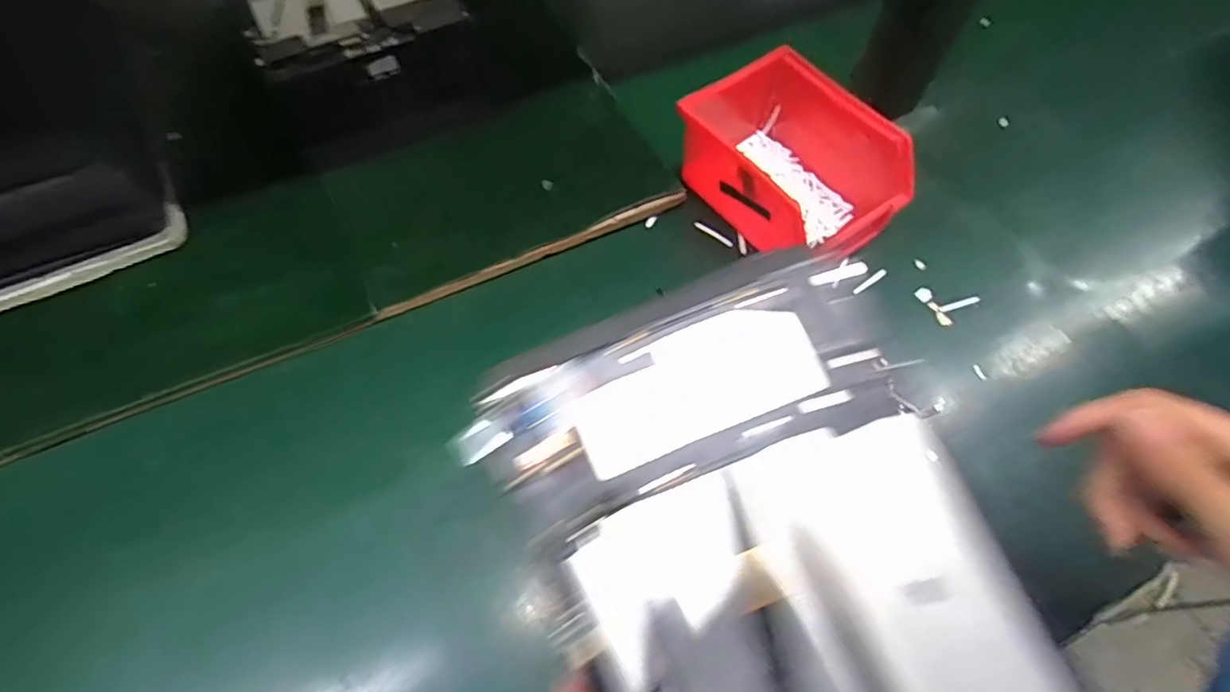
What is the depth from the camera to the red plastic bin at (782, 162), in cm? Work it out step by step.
Edge pixels: (682, 148), (914, 148)
Actual size across the view ≈ 16.5 cm
Apparent size = 914 - 682 = 232 px
Focal length ≈ 580 px
Depth = focal length × actual size / apparent size = 580 × 16.5 / 232 = 41.2 cm
